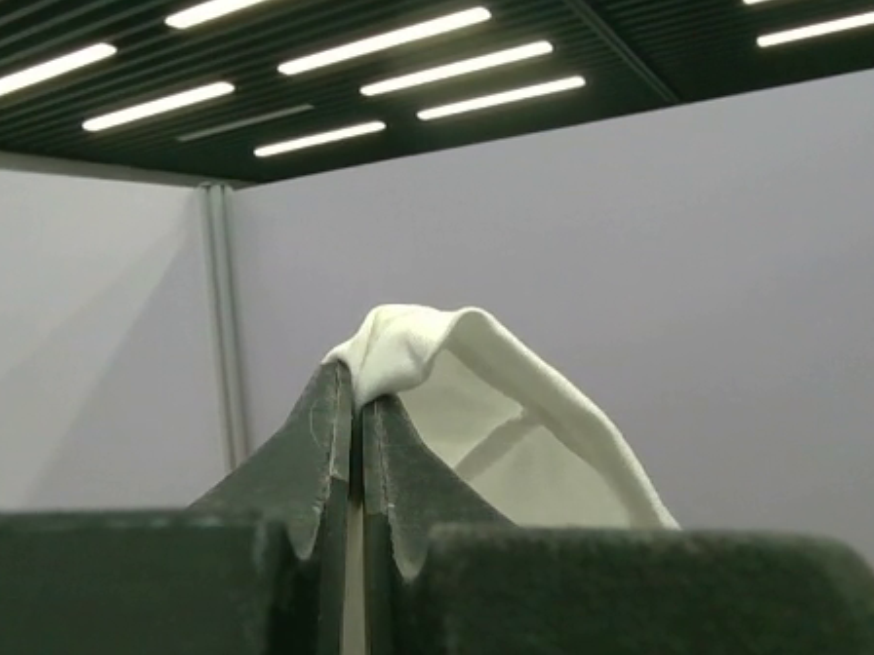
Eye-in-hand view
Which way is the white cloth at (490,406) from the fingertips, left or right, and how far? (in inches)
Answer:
Right by 1 inch.
